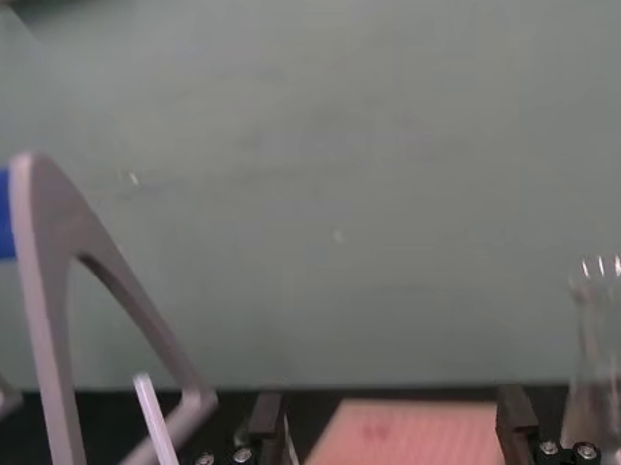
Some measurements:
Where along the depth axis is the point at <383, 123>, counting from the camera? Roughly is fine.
652mm.

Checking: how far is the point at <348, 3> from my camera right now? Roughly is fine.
616mm.

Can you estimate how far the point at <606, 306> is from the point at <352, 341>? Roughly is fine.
574mm.

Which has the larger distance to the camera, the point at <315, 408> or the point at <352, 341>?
The point at <352, 341>.

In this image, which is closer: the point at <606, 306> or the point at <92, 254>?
The point at <606, 306>.

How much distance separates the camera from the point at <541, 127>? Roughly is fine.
577mm.

